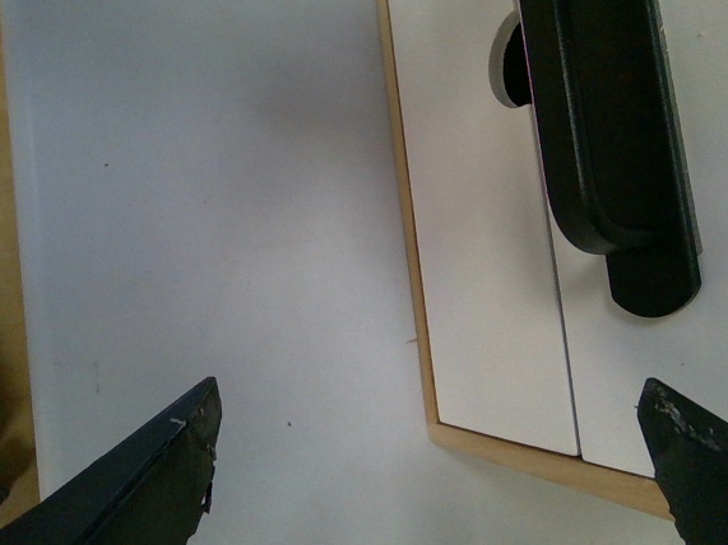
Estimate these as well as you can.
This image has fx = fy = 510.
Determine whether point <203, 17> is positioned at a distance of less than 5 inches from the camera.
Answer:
No
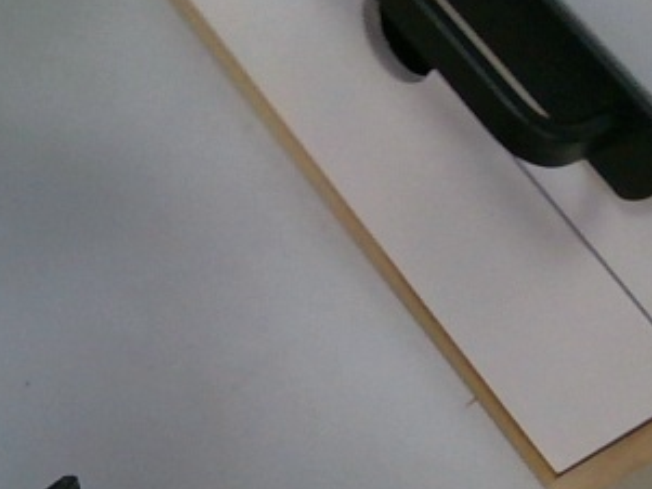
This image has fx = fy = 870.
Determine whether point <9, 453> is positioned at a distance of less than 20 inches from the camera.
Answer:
Yes
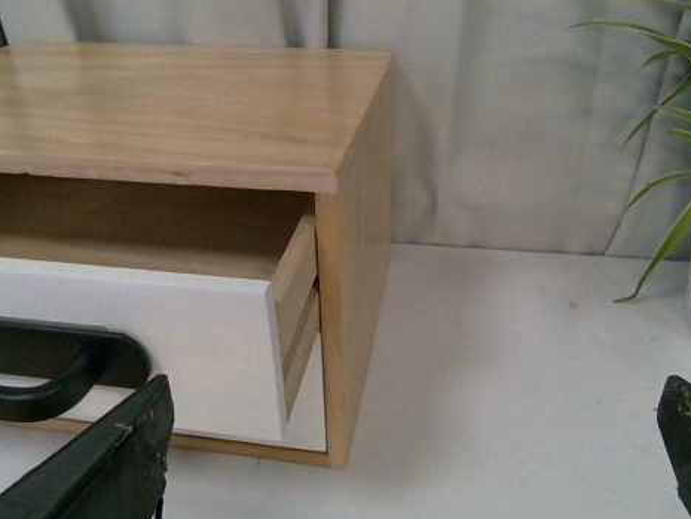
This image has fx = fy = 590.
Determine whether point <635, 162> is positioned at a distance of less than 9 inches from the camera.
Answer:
No
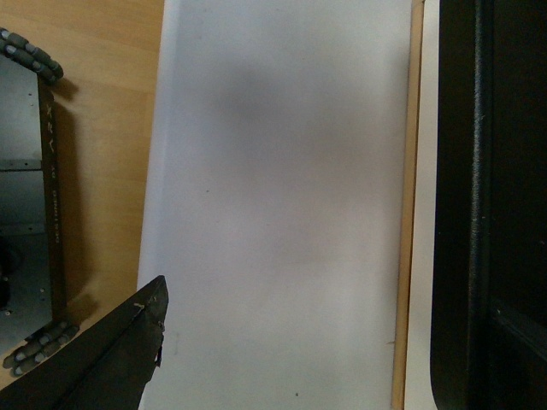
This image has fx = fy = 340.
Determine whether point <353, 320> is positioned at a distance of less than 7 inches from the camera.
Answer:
No
